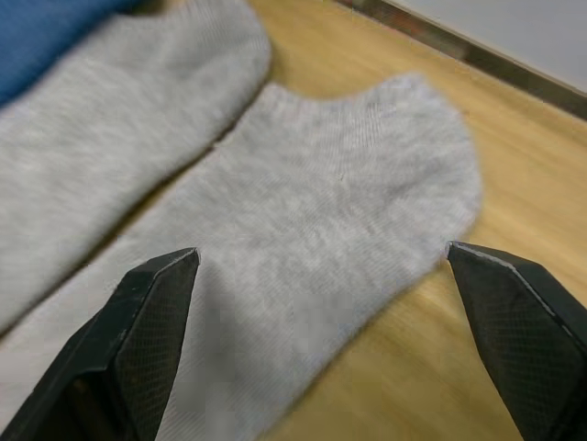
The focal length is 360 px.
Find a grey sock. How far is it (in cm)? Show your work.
Location: (325, 206)
Edges: (162, 199), (323, 366)
Size in pixels = sqrt((323 - 162)^2 + (366 - 199)^2) = 232 px
Real size ≈ 8.2 cm
Distance = focal length * real size / size in pixels = 360 * 8.2 / 232 = 12.7 cm
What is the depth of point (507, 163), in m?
0.14
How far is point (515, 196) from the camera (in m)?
0.13
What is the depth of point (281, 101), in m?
0.15
